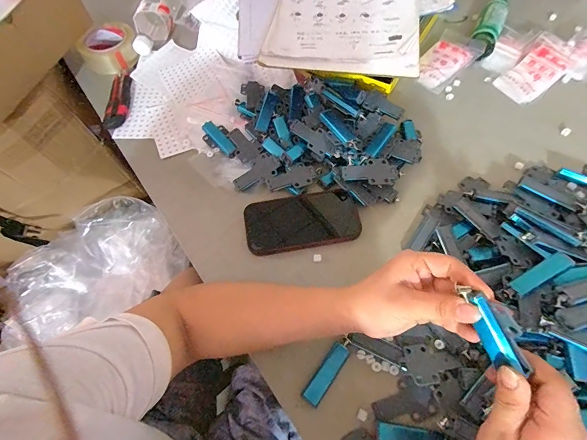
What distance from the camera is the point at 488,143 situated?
537 mm

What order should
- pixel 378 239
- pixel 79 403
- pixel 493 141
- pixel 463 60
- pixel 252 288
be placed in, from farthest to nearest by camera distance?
pixel 463 60 → pixel 493 141 → pixel 378 239 → pixel 252 288 → pixel 79 403

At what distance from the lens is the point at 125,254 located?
0.789 meters

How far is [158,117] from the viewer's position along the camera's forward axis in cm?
57.9

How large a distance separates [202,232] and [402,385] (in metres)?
0.330

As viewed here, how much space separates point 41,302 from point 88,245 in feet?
0.590

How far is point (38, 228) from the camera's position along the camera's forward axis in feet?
2.290

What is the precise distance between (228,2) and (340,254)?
0.500 metres

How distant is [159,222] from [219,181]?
38.1cm

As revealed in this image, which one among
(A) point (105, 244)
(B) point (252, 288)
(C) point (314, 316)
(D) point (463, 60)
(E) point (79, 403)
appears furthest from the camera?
(A) point (105, 244)

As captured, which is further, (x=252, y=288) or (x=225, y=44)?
(x=225, y=44)

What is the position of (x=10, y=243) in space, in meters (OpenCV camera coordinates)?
(-0.664, 0.055, 0.724)

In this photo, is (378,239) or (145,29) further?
(145,29)

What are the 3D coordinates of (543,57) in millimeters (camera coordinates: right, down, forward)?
(452, -296, 593)

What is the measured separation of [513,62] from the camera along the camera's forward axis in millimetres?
616

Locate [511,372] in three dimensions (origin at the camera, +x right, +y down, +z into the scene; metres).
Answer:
(0.169, 0.119, 0.255)

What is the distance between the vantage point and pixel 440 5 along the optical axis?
0.532 m

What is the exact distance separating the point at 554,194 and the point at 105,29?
2.848 ft

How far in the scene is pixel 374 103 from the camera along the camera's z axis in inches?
21.04

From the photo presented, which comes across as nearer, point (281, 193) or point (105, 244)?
point (281, 193)

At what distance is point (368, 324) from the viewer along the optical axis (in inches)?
11.83

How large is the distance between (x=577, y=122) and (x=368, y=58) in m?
0.387

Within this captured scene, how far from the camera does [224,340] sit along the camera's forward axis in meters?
0.351
